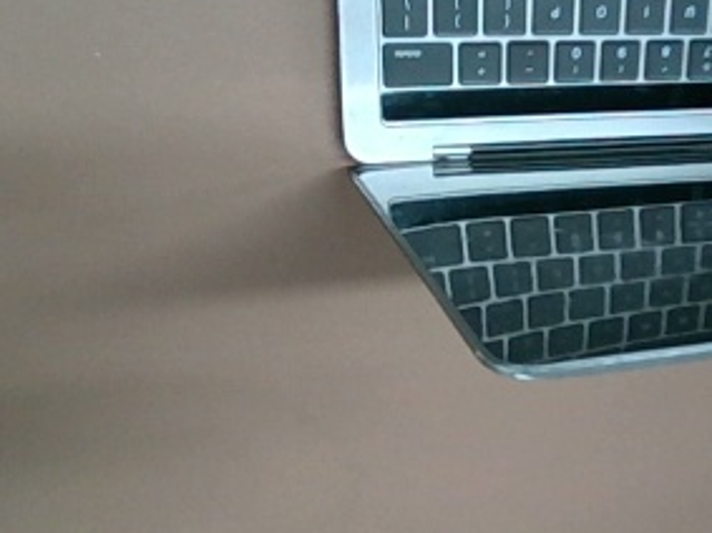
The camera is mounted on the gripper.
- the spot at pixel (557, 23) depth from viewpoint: 35.9 cm
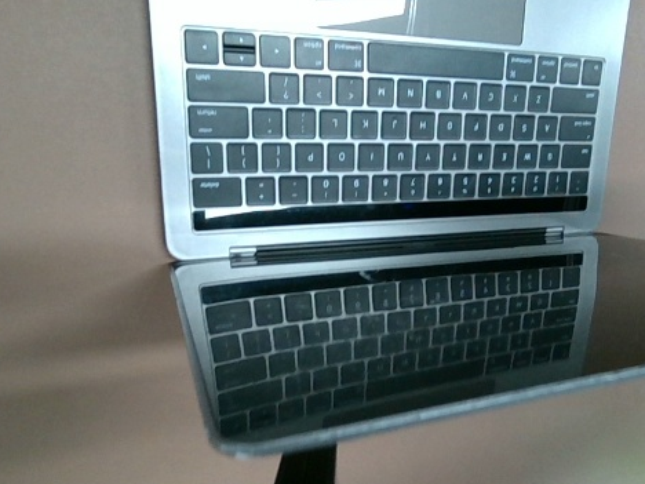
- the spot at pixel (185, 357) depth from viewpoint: 31.0 cm
